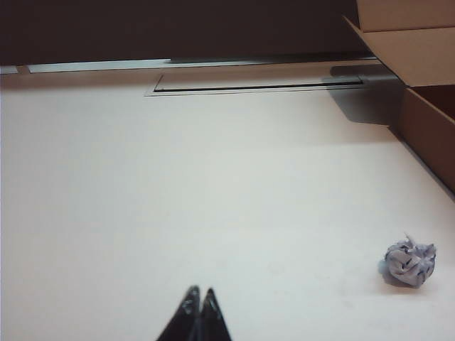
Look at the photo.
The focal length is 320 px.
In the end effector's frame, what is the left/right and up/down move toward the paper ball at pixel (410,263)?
Right: 0.135 metres; down: 0.091 metres.

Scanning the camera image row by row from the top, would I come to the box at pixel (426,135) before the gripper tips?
Yes.

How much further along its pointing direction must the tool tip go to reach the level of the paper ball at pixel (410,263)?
0.108 metres.

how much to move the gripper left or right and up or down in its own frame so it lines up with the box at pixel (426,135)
Right: 0.220 metres; down: 0.059 metres.

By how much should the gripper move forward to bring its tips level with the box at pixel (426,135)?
0.270 metres.

